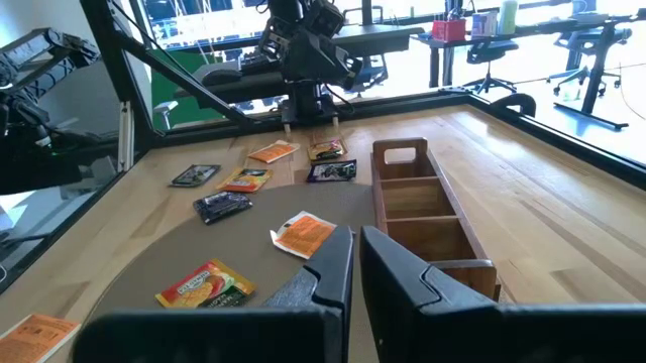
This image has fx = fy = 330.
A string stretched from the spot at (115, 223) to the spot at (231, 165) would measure 200 millimeters.
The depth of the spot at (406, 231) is 293 millimeters.
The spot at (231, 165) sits 580 millimeters from the camera.
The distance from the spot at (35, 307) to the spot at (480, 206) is 482 millimeters.
